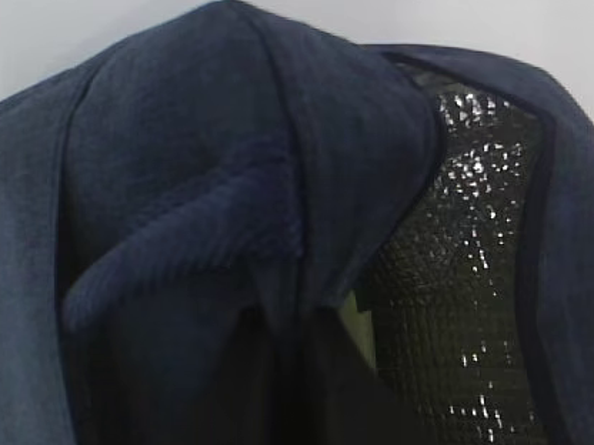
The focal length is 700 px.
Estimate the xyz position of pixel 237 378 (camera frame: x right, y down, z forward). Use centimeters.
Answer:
(-0.8, 2.0, 9.3)

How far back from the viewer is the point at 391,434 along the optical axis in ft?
0.270

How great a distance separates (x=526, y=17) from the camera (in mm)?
409

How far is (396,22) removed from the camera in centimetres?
37.6

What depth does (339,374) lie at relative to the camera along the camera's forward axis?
9.5 centimetres

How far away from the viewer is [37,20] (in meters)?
0.306

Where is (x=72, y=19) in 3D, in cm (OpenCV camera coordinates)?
(-10.2, -9.2, 31.1)

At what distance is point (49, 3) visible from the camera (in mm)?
308

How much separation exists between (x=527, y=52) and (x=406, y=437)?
1.206 ft

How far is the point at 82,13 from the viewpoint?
0.313 m

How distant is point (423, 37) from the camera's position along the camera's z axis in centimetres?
38.1

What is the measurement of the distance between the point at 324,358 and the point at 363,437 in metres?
0.019

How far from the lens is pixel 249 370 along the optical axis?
9.6cm

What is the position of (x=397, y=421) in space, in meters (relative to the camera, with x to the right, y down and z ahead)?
(0.012, 0.023, 0.085)
